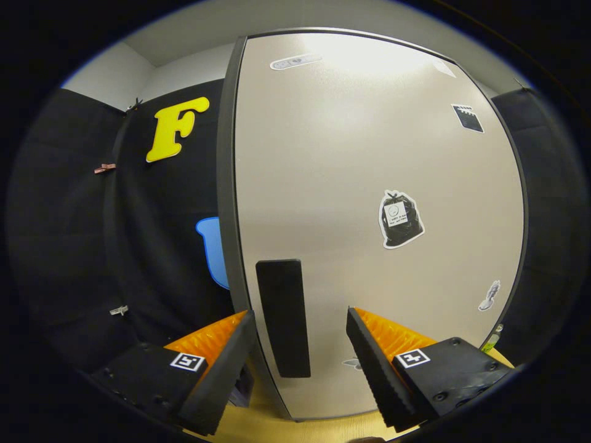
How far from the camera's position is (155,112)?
63.0cm

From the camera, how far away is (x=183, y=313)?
0.613 meters

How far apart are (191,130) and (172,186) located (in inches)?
10.60

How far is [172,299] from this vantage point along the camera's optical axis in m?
0.613

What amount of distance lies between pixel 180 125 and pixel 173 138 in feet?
0.229

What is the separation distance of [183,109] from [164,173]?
1.104 feet

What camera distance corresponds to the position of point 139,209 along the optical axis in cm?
62.5

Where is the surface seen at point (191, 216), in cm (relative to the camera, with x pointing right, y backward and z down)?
(-35.7, -63.2, -2.1)

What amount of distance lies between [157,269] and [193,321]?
0.263 m

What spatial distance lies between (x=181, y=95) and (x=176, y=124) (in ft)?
0.670

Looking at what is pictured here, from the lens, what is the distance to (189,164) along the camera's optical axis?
2.106ft

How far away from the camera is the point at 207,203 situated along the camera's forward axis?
634 mm

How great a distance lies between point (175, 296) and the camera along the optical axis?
0.613 meters

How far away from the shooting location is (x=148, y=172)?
635 millimetres

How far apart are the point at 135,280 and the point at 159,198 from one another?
0.410m

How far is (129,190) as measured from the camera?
625 millimetres

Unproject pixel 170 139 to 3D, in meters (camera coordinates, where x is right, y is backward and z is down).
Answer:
(-0.504, -0.639, -0.387)

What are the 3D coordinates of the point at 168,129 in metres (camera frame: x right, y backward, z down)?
(-0.532, -0.636, -0.448)
